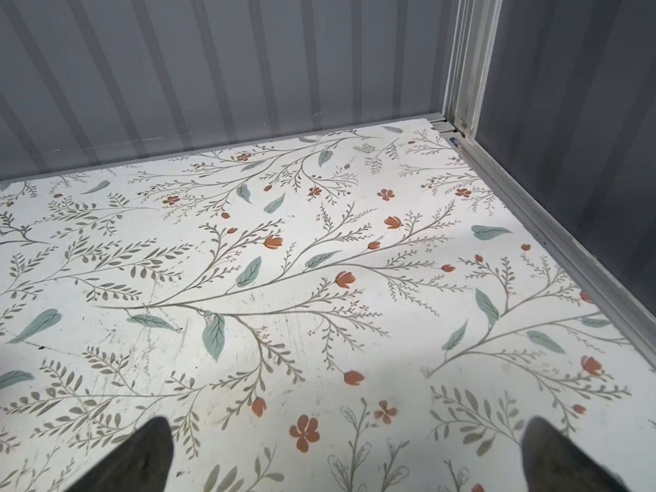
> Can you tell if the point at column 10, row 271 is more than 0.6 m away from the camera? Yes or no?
No.
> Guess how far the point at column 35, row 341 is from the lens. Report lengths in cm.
Around 25.3 cm.
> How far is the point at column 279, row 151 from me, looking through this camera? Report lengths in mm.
Around 407 mm.
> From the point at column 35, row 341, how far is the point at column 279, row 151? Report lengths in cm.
Around 26.7 cm.
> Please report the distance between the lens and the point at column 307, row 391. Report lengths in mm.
Around 211 mm.
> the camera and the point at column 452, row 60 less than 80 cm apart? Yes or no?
Yes.
